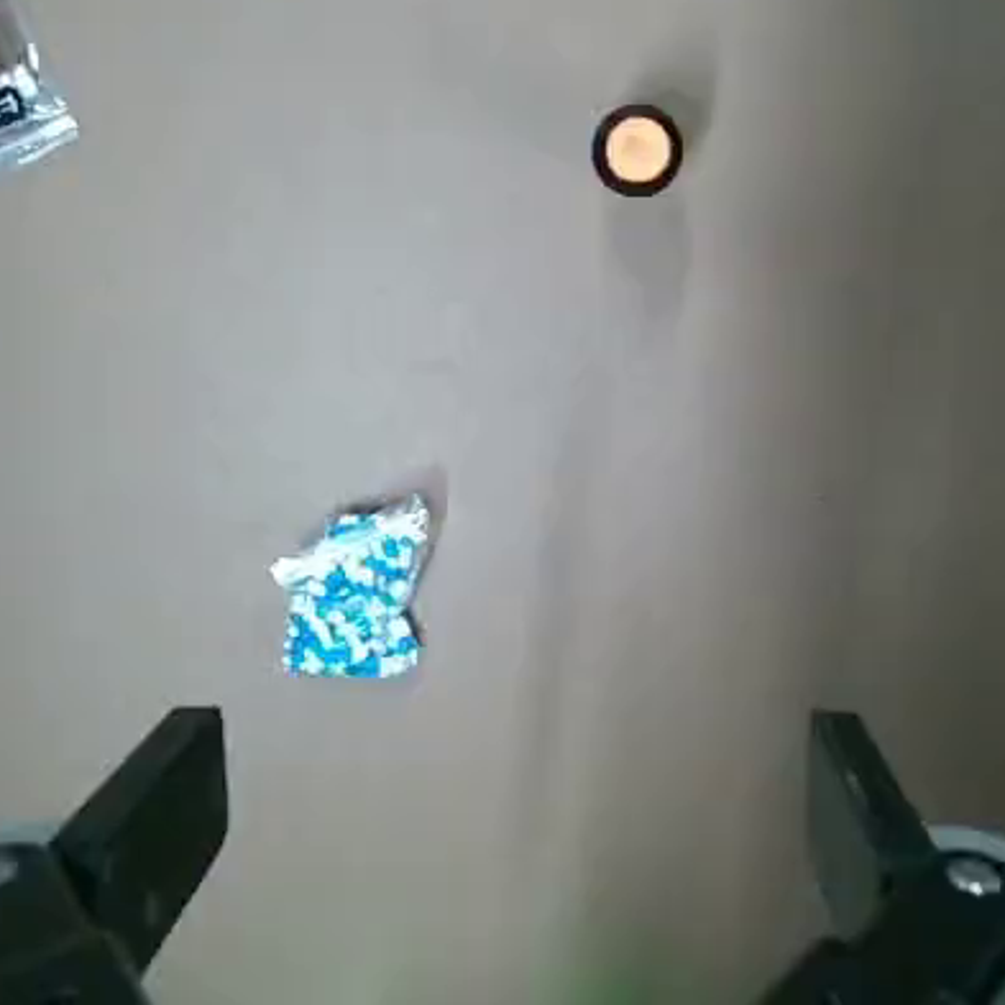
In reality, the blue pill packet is 8 cm wide.
